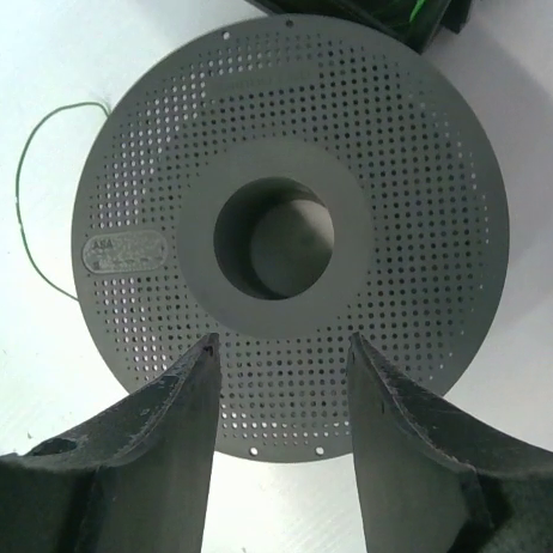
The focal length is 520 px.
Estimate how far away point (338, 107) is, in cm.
22.1
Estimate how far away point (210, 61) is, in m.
0.23
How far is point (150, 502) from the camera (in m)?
0.07
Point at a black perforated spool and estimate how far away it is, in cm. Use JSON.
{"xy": [297, 98], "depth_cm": 22.4}
